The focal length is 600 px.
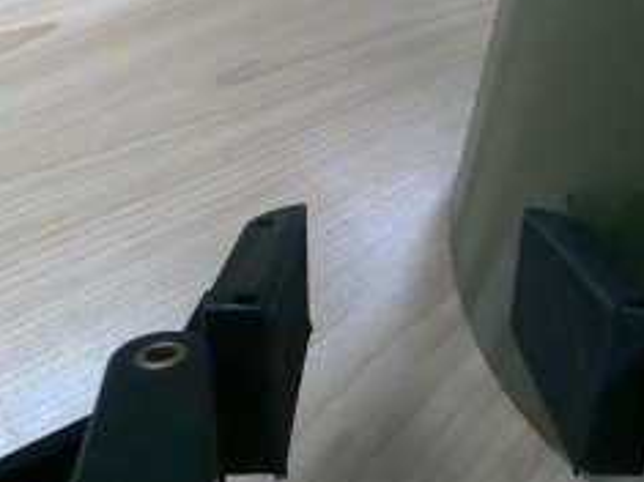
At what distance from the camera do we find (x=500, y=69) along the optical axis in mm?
104

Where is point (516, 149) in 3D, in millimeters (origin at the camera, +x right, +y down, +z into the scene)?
(34, -16, 100)

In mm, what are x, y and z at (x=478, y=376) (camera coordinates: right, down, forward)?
(40, 35, 151)

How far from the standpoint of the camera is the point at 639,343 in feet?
0.227

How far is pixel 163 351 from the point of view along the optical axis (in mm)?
75

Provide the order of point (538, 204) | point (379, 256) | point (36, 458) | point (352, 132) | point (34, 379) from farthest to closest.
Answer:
point (352, 132) → point (379, 256) → point (34, 379) → point (538, 204) → point (36, 458)

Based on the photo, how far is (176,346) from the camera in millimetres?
75

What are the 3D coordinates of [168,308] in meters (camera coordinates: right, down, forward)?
(-0.040, 0.017, 0.157)

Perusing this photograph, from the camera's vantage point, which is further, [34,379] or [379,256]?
[379,256]

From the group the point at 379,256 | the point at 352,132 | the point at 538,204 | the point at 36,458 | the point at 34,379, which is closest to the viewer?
the point at 36,458

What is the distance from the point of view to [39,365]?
147 mm

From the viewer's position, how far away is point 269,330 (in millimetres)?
77

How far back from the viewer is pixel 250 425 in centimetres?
8.0

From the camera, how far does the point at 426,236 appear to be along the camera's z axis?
0.172m

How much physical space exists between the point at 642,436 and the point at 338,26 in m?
0.183

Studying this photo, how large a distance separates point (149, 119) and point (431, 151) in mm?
90

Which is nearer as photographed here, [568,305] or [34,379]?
[568,305]

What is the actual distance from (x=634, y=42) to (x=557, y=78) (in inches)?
0.54

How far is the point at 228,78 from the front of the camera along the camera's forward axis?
20.2cm

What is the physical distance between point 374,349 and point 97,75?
12.8 centimetres

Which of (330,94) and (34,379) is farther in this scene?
(330,94)

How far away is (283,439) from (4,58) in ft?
0.580
